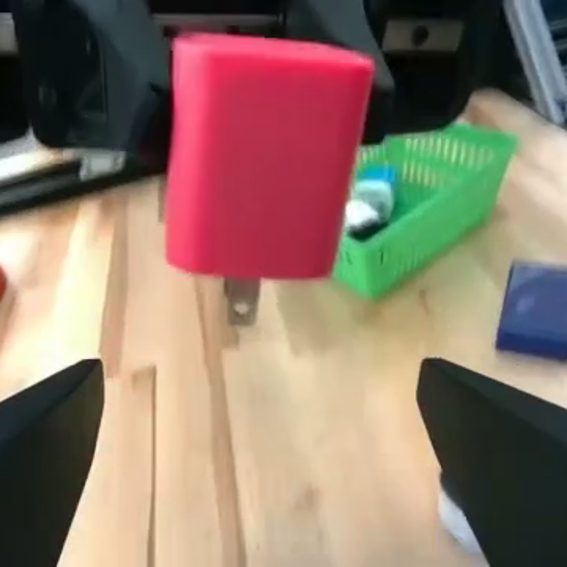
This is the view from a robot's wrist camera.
Q1. Closer to the jaws, the red charger block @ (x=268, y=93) or is it the green tray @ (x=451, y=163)? Answer in a sentence.
A1. Considering the red charger block and the green tray, the one nearest the gripper tips turns out to be the red charger block.

